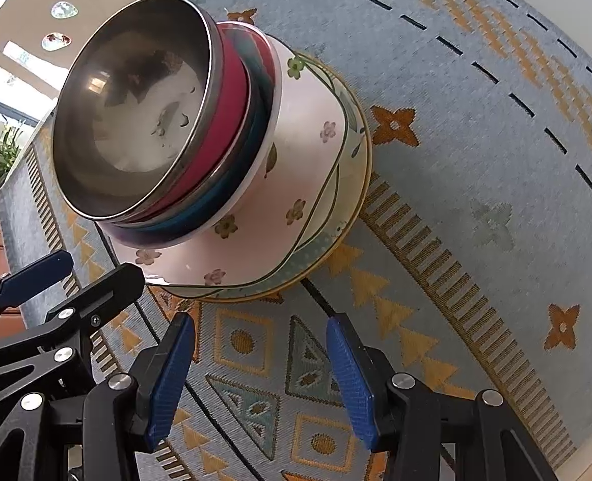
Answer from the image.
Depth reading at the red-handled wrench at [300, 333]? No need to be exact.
not visible
how far away is the surface at [270, 1] from the camera in this shot
No need to be exact.
26 centimetres
Guess how far the surface at [370, 473] is from the lens. No need to be exact.
18 centimetres
